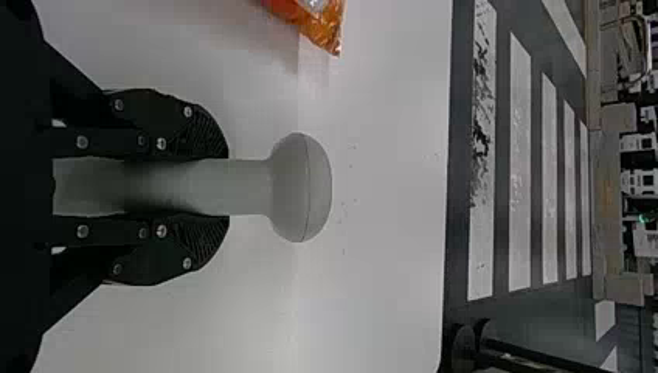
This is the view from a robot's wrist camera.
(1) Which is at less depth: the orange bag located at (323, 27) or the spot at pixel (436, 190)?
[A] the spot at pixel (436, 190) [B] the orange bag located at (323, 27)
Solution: B
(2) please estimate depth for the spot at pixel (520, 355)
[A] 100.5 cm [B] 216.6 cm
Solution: B
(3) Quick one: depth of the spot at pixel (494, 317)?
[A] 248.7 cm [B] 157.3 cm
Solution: A
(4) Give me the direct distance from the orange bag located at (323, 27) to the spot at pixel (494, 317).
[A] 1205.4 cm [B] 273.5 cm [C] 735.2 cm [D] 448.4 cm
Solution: B
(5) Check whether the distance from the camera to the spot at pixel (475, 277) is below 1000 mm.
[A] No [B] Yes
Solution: A
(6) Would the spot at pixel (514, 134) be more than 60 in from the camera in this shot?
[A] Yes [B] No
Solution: A
